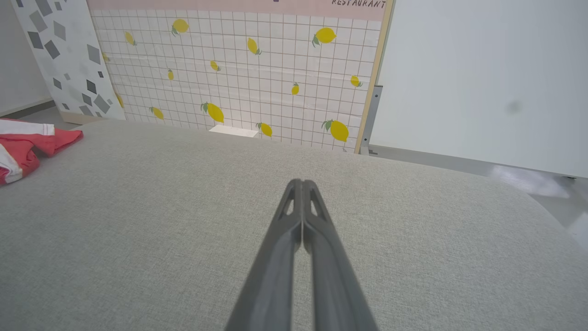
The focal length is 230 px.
straight-line distance the surface at 149,82 to the surface at 511,239 - 53.8 in
sensor-to-surface at 66,54 distance - 43.6 in
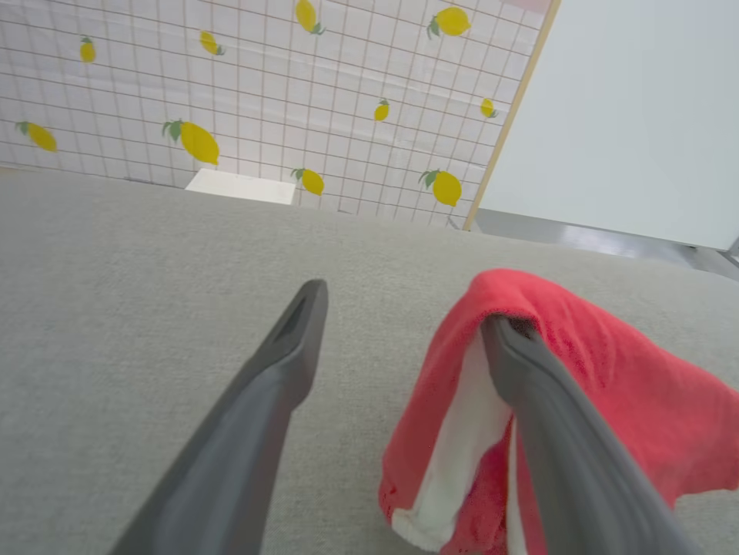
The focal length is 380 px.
straight-line distance the surface at 497,260 to the surface at 222,267 - 11.1 in
sensor-to-surface at 380,208 distance - 37.7 in
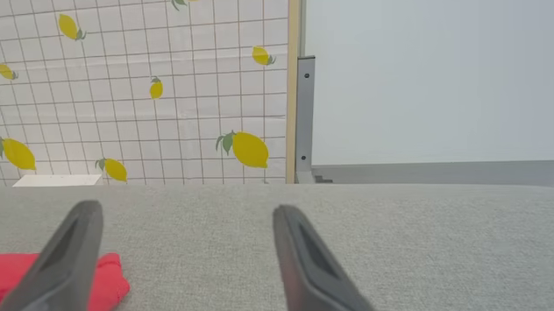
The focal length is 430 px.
straight-line distance the surface at 295,3 to the surface at 546,172 - 29.9 in
sensor-to-surface at 295,3 distance - 34.8 in
